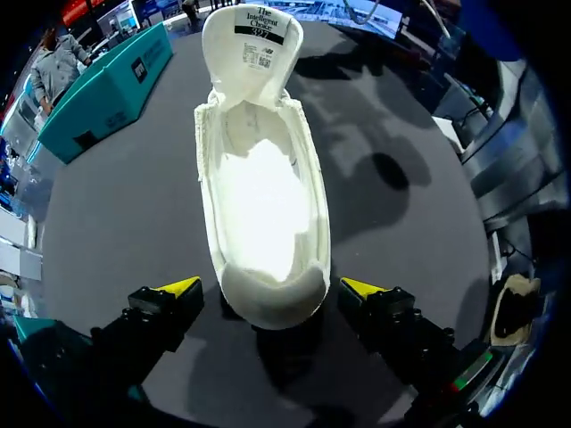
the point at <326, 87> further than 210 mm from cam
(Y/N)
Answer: Y
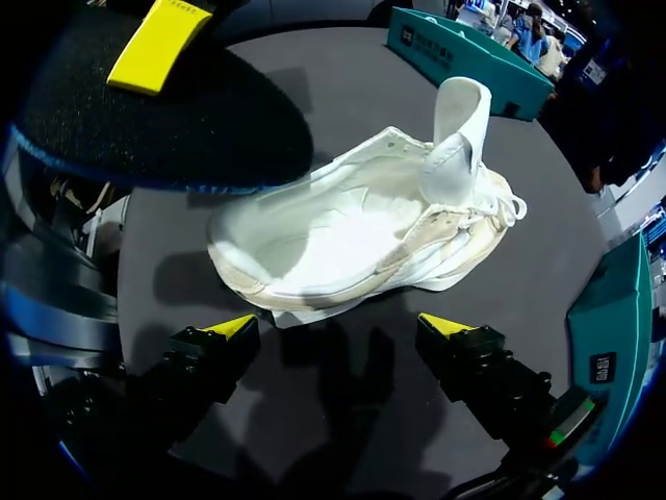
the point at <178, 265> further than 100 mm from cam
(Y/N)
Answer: Y
